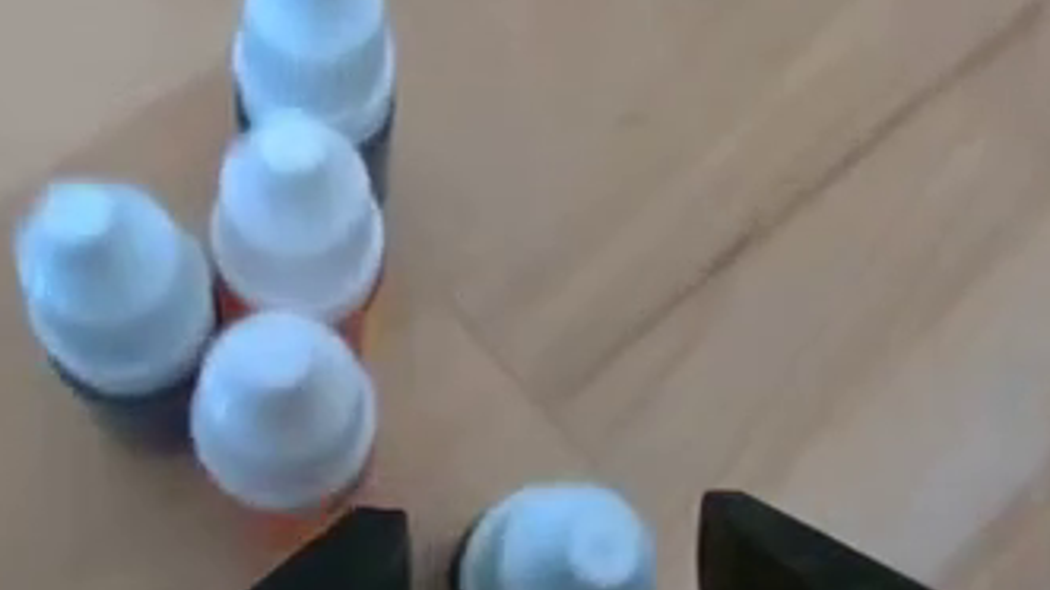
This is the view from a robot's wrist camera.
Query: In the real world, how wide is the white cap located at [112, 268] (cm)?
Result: 1.6 cm, roughly.
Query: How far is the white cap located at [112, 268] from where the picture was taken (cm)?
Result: Estimated at 8.8 cm.
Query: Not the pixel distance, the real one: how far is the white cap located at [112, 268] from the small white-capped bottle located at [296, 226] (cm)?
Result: The distance is about 1.6 cm.
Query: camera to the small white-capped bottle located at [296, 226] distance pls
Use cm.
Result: Estimated at 9.3 cm.
